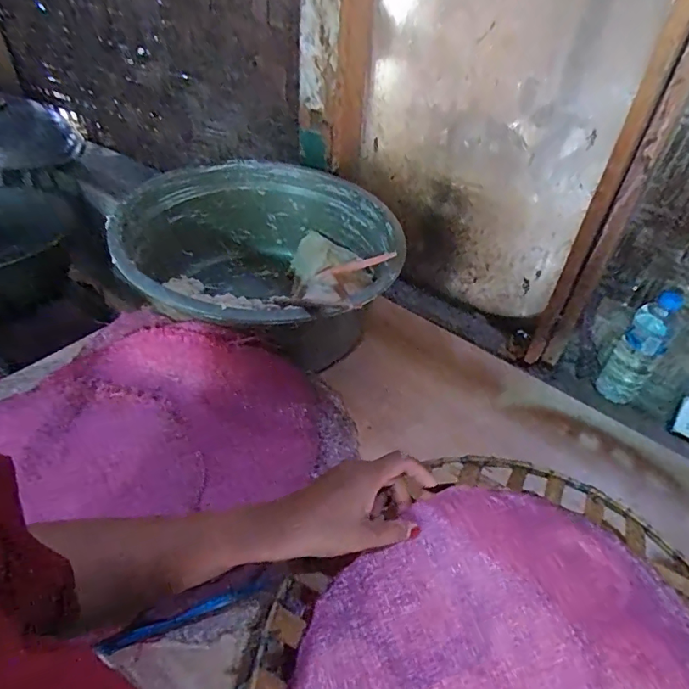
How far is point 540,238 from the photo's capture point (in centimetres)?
82.1

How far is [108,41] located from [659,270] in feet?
5.277

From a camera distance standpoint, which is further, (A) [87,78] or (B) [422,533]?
(A) [87,78]

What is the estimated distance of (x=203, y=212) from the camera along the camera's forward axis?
34.18 inches

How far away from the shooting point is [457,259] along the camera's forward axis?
945 mm

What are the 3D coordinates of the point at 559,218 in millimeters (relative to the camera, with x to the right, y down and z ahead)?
(345, -202, 783)

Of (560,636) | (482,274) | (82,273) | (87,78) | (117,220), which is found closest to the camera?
(560,636)

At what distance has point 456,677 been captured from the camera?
373mm

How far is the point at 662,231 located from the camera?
0.745 m

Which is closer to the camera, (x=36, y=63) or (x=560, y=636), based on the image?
(x=560, y=636)

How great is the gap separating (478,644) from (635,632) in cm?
14.0

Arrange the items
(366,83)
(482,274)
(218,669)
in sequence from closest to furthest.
(218,669) → (366,83) → (482,274)

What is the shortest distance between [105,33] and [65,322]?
2.849ft

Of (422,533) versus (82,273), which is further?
(82,273)

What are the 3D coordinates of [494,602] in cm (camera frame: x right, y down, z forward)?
(12.5, 21.5, 40.7)

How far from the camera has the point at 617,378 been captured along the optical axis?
2.913 feet

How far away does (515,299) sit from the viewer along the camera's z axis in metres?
0.923

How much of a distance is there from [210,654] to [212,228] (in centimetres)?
66.9

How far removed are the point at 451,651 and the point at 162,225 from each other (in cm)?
74.5

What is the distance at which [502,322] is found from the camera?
958 millimetres

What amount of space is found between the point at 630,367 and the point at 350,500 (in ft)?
2.276

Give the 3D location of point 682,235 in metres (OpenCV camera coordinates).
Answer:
(0.507, -0.163, 0.732)

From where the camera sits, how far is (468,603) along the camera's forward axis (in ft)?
1.328
